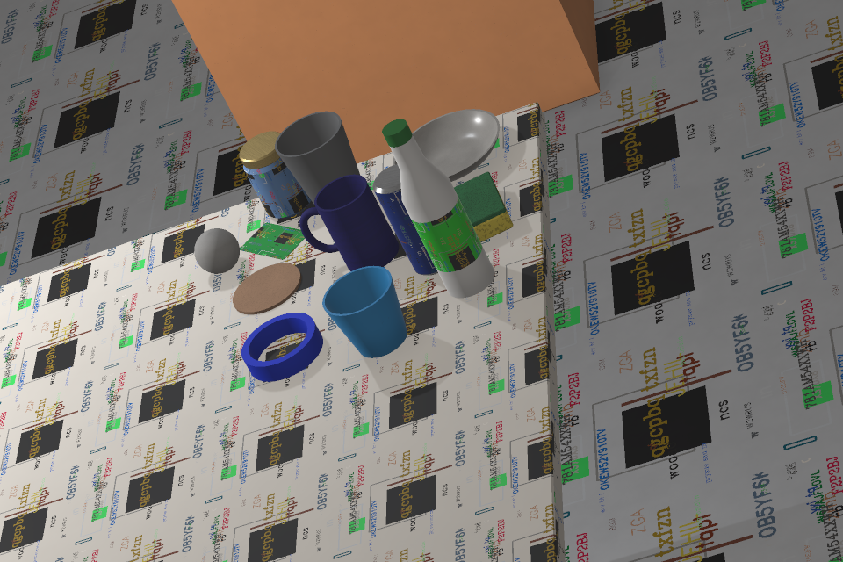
- Quick check: how far is the cup at pixel [316, 151] from the ball at pixel [217, 250]?
- The cup at pixel [316, 151] and the ball at pixel [217, 250] sit about 0.18 meters from each other.
- Say which is more distant from the camera: the jar at pixel [272, 177] or point [63, 216].
- Between the jar at pixel [272, 177] and point [63, 216], the object deeper in the scene is point [63, 216].
- how far is the mug at pixel [352, 223] from point [349, 289] in real life
- Straight-line distance, point [349, 289] to the mug at pixel [352, 223]: 0.11 meters.
- Estimate how far point [692, 241] lies from point [442, 107] in the physical scene.
- Measured point to point, point [442, 107] and point [692, 241] are 0.63 meters apart.
- What's the range from the camera to the mug at pixel [352, 223]?
- The mug at pixel [352, 223] sits 3.44 meters from the camera.
